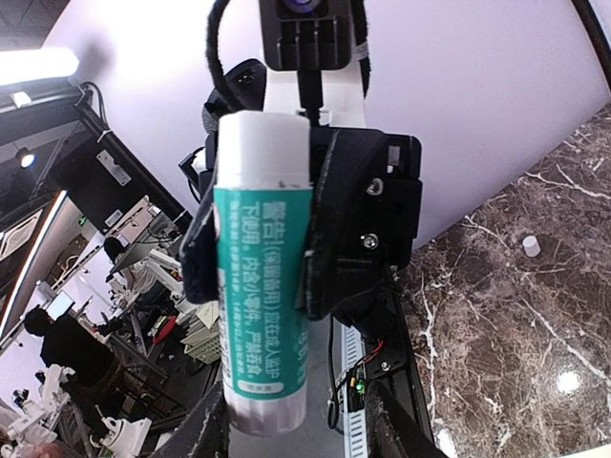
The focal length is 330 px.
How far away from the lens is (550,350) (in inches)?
11.32

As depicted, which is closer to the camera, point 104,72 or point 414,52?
point 414,52

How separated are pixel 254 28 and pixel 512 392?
0.685 m

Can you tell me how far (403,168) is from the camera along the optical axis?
0.138m

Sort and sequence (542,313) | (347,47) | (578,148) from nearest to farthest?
(347,47) → (542,313) → (578,148)

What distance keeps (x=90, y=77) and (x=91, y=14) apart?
5.66 inches

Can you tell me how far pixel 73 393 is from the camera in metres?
0.695

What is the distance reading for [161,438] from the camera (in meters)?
0.699

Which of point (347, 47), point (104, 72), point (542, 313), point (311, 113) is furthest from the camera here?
point (104, 72)

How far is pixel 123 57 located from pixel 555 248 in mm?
848

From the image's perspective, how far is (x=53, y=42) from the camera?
52.2 centimetres

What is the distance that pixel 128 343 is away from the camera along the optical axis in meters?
2.942

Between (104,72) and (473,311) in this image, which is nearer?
(473,311)

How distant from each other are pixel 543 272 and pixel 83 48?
947 mm

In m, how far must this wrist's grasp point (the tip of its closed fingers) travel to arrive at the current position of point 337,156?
0.076

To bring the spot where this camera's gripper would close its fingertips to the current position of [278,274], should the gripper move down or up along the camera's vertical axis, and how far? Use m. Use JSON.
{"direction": "up", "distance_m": 0.042}

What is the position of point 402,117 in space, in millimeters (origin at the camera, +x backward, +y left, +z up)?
(-573, -200, 211)

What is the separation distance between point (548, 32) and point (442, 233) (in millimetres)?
505

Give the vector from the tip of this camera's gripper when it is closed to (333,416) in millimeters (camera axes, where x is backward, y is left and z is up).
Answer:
(-355, -57, -237)

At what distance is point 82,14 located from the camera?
1.627 feet

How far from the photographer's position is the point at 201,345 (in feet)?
2.728

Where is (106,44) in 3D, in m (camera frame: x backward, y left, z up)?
(-0.531, 0.400, 0.389)

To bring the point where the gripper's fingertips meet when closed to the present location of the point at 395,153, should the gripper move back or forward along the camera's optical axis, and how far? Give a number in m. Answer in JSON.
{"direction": "forward", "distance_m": 0.044}

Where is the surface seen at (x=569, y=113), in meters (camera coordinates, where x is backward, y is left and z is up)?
(-0.518, -0.604, 0.258)

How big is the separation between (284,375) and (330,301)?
0.023 meters

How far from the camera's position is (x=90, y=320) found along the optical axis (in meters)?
2.834

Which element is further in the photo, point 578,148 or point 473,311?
point 578,148
